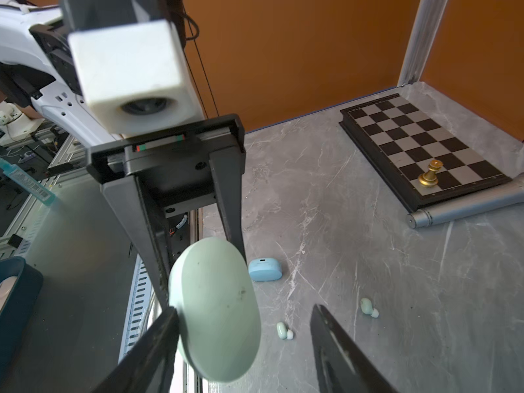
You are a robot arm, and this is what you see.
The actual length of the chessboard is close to 0.316 m.
